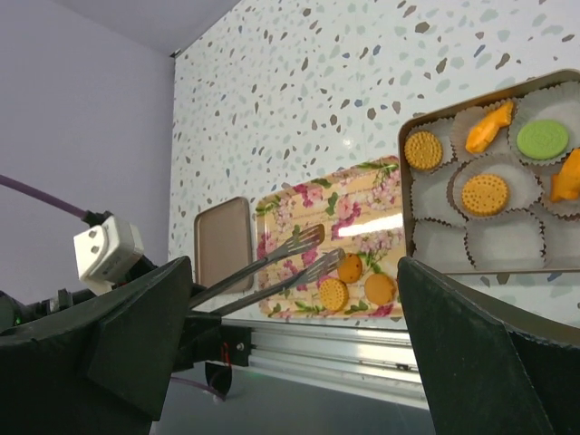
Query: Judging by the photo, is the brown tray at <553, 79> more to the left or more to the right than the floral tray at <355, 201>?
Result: Right.
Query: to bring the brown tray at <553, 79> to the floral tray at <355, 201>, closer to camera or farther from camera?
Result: Farther.
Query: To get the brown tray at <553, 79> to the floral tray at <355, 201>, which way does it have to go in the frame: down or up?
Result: Down.
